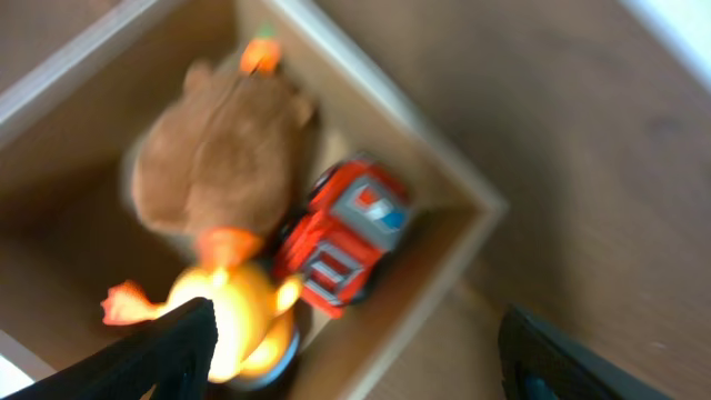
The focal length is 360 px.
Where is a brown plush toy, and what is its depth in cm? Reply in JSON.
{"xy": [218, 160], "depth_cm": 17.2}
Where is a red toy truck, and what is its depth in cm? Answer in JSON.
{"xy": [339, 239], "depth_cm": 21.3}
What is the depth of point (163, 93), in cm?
21.7
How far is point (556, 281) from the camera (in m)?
0.319
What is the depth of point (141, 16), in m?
0.164
